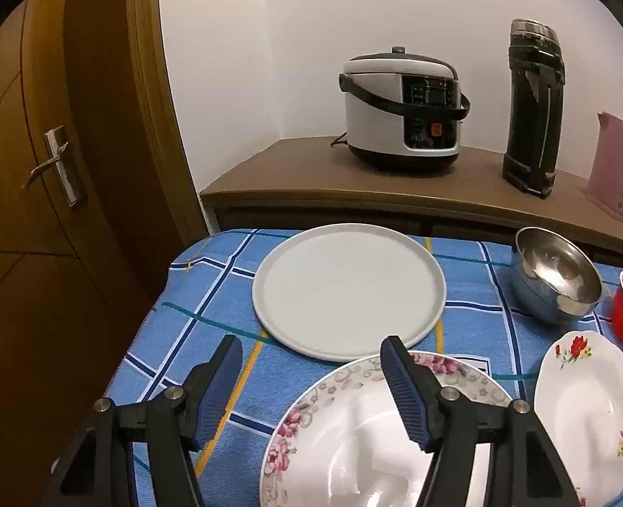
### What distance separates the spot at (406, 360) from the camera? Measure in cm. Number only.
9.1

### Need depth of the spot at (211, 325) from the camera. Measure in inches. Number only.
9.5

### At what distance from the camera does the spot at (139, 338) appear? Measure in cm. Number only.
23.0

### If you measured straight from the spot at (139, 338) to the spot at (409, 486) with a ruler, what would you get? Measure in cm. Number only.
28.3

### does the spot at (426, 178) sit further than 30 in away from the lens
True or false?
False

